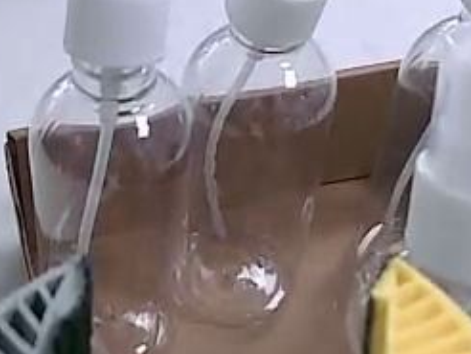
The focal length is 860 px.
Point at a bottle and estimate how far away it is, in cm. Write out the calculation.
Position in the image: (259, 81)
Edge pixels: (186, 74), (334, 102)
Apparent size = √((334 − 186)² + (102 − 74)²) = 151 px
True size ≈ 4.1 cm
Distance from the camera = focal length × true size ÷ apparent size = 860 × 4.1 ÷ 151 = 23.4 cm
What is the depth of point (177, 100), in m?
0.211
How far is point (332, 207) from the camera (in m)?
0.322
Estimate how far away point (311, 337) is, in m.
0.281
